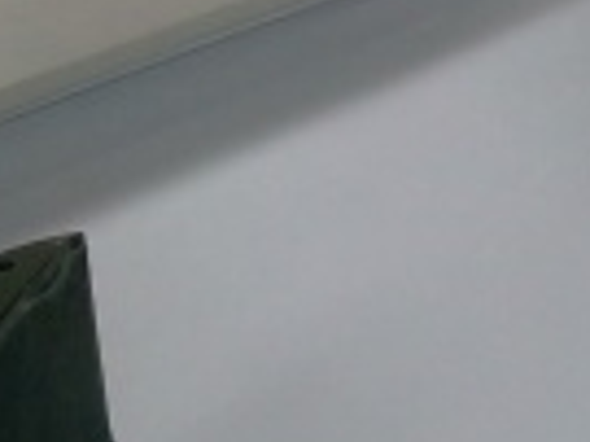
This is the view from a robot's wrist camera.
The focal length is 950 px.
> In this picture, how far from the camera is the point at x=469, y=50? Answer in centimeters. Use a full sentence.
The depth of the point at x=469, y=50 is 35.7 cm.
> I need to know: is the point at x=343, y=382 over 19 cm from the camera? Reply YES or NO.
YES
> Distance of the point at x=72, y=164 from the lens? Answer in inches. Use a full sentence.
From where the picture was taken, the point at x=72, y=164 is about 11.6 in away.
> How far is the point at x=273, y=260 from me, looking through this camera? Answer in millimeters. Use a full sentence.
Looking through the camera, the point at x=273, y=260 is about 282 mm away.
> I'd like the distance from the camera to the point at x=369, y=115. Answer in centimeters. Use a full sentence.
Measured from the camera, the point at x=369, y=115 is 32.7 cm away.
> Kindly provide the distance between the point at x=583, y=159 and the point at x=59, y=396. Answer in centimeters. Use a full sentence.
The point at x=59, y=396 lies at a distance from the point at x=583, y=159 of about 26.3 cm.
